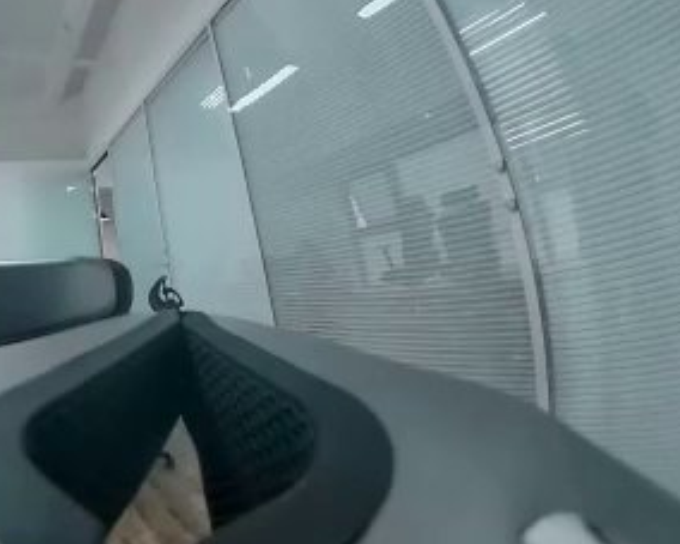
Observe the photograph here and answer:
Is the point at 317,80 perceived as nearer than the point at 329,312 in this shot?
Yes

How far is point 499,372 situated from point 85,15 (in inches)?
148.47

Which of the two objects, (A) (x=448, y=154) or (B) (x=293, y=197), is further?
(B) (x=293, y=197)

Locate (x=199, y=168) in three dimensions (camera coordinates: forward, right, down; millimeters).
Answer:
(2062, -841, -608)

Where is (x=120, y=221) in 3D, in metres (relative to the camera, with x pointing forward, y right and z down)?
(3.216, -2.168, -0.398)

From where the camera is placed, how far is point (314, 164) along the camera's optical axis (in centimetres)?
149.9

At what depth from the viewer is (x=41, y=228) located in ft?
10.812

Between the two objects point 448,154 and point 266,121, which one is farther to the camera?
point 266,121

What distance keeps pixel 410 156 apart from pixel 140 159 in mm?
2437

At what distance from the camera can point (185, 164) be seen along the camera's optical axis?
2.171 m

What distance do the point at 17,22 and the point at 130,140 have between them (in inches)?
64.65

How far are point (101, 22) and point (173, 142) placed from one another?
5.913 ft

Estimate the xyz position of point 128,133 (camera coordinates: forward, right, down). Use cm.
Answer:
(273.7, -189.4, -119.6)

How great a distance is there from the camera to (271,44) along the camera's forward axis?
1436mm

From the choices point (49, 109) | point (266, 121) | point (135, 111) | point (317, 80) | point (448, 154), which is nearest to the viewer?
point (448, 154)

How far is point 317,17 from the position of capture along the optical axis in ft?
4.122

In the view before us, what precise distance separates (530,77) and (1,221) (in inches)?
185.89

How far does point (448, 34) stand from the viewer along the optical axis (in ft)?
3.302

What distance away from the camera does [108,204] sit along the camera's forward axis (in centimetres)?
372.0

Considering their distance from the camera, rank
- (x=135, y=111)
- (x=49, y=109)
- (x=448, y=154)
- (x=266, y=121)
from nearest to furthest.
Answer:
(x=448, y=154) < (x=266, y=121) < (x=135, y=111) < (x=49, y=109)

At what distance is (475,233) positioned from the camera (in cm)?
118.0

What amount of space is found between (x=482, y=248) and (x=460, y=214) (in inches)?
4.70

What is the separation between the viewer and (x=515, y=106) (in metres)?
0.986
